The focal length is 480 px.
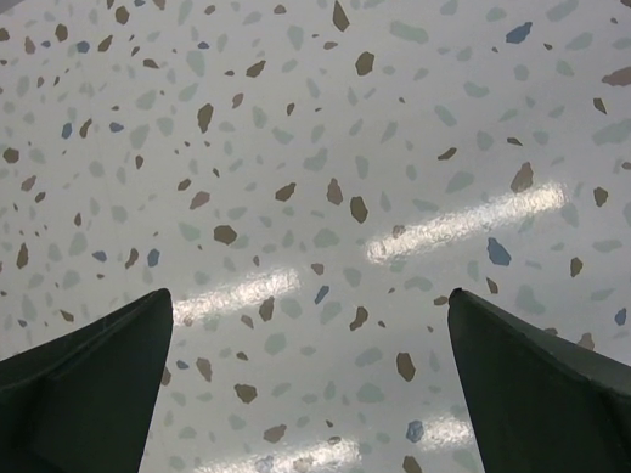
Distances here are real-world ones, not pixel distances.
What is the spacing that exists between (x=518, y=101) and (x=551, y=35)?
0.163ft

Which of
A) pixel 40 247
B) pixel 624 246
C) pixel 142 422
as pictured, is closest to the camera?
pixel 142 422

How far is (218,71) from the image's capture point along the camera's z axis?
1.332 ft

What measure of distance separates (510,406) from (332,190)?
275 millimetres

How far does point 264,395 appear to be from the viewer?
0.371 metres

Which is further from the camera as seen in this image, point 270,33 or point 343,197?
point 270,33

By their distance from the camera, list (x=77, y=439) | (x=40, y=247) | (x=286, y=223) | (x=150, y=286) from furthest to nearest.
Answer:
(x=40, y=247), (x=150, y=286), (x=286, y=223), (x=77, y=439)

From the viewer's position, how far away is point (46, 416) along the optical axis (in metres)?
0.079

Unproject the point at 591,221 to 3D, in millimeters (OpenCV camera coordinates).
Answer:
(181, -10, 313)

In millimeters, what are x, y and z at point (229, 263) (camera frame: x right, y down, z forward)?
(-70, 22, 389)

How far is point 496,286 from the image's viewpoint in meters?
0.327

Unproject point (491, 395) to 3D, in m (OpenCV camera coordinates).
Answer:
(0.043, 0.038, 0.115)

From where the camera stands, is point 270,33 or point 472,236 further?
point 270,33

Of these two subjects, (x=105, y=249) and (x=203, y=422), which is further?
(x=105, y=249)

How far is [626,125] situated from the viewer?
0.311 meters

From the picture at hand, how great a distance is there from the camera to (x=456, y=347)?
0.143 metres

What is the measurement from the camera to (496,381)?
11.2cm

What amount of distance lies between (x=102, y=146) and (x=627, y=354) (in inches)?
17.52

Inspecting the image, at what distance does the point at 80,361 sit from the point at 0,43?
0.531 meters

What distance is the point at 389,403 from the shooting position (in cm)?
34.2

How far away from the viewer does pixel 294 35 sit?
1.271 ft

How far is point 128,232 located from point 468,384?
0.358 m

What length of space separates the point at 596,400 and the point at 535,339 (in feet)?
0.094
